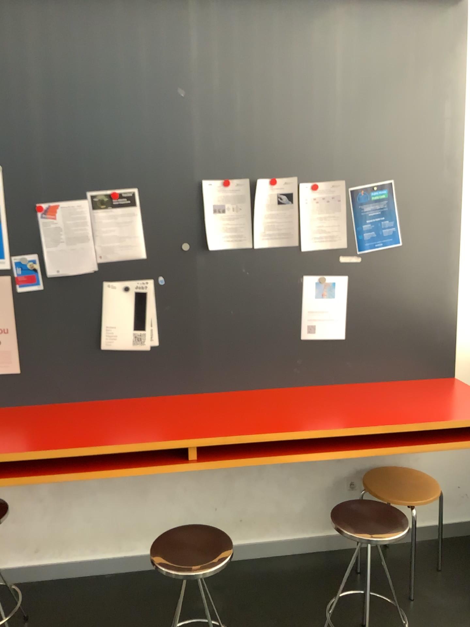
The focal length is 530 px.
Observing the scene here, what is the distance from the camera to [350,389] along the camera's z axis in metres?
2.40

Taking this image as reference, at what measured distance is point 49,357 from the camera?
230 cm

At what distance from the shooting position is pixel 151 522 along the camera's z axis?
2.56 m

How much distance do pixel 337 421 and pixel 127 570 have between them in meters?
1.34

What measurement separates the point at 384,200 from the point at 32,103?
5.12ft

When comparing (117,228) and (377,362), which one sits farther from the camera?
(377,362)

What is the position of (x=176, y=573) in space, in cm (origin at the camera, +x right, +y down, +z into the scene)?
(-19, 88, 175)

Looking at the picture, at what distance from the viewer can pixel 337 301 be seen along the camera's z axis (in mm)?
2447

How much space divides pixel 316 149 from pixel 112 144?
88 cm

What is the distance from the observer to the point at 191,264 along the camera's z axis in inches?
91.7

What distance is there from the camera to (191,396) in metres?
2.34

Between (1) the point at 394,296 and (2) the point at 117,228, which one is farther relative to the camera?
(1) the point at 394,296

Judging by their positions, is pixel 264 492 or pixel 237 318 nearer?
pixel 237 318

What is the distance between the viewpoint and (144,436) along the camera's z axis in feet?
6.47

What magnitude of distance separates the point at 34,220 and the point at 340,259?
1.35m

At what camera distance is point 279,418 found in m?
2.13

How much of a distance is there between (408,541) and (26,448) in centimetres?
182

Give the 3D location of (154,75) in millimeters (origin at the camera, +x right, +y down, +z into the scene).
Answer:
(-331, -956, 2189)

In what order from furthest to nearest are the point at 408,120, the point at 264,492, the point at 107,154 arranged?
the point at 264,492 → the point at 408,120 → the point at 107,154

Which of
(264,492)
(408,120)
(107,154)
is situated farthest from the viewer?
(264,492)

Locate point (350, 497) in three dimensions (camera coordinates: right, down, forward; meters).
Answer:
(0.58, 0.95, 2.64)

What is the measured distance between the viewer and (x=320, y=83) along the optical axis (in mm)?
2289

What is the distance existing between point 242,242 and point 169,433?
0.89 meters
